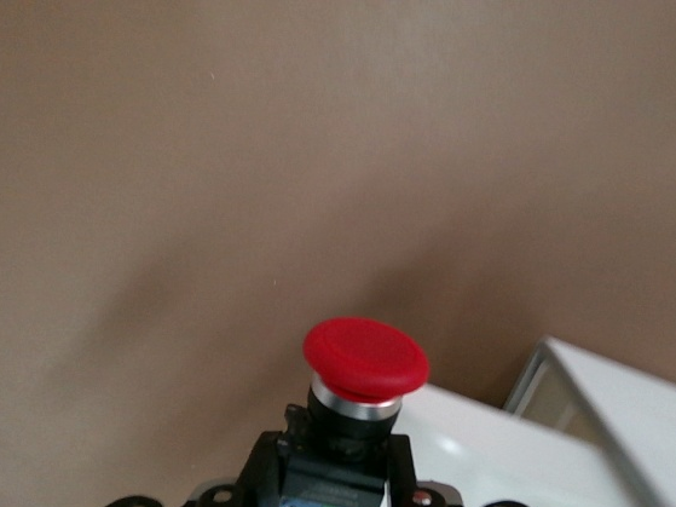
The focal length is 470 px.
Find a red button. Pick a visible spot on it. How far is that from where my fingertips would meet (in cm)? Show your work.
Where the fingertips would meet: pixel (337, 462), depth ~ 16.4 cm
Red button: pixel (367, 359), depth ~ 14.1 cm
Forward = object depth - fingertip depth = 14.1 - 16.4 = -2.3 cm
Right of the fingertips ~ 1.0 cm
Down from the fingertips ~ -3.9 cm
Straight-line distance = sqrt(forward**2 + right**2 + down**2) = sqrt((-2.3)**2 + 1.0**2 + (-3.9)**2) = 4.6 cm
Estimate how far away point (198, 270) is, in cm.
40.1
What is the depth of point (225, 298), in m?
0.408
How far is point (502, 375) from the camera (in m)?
0.415
